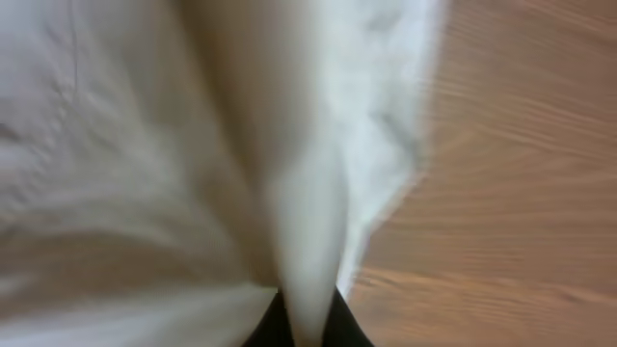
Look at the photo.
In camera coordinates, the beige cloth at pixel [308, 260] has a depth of 237 mm.
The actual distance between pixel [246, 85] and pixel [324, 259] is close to 139 mm.
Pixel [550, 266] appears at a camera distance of 291 mm.
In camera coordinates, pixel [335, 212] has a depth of 229 mm.
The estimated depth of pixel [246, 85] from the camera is 192 mm.
